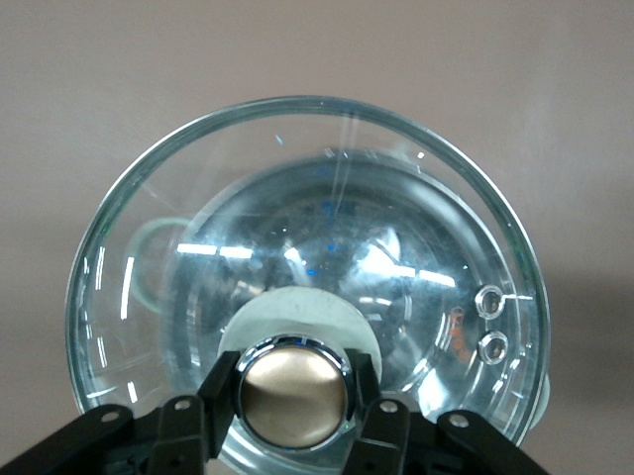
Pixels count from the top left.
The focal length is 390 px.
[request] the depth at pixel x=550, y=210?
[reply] 0.361 meters
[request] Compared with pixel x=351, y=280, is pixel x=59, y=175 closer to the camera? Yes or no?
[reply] no
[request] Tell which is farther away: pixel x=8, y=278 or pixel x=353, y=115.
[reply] pixel x=8, y=278
